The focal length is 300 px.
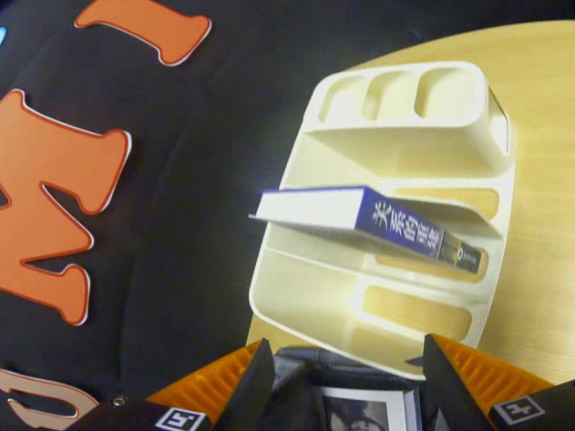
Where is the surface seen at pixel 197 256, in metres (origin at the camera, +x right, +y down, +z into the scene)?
(-0.188, 0.093, 0.579)

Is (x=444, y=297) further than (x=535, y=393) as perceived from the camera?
Yes

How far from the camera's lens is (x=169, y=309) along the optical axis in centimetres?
54.4

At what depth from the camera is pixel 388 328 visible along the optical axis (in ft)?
1.190

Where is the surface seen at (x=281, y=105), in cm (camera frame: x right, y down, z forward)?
(-2.4, -30.7, 67.6)

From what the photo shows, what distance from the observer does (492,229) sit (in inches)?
10.20

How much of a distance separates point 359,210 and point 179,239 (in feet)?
1.498

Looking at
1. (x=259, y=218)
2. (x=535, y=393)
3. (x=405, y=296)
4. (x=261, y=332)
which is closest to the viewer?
(x=535, y=393)

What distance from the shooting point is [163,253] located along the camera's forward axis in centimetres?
53.0

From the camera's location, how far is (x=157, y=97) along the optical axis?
1.560 feet

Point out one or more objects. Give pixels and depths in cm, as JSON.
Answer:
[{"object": "shelf", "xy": [387, 275], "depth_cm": 39.4}, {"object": "blue-spined book", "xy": [378, 221], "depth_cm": 18.7}]

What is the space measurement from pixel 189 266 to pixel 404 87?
0.521 m

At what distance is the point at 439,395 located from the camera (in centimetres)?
8.8

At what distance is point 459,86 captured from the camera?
0.250 metres

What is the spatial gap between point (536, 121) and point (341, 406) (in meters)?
0.532

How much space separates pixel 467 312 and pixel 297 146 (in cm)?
31.9

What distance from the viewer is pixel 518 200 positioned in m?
0.279

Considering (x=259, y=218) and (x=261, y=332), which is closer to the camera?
(x=259, y=218)
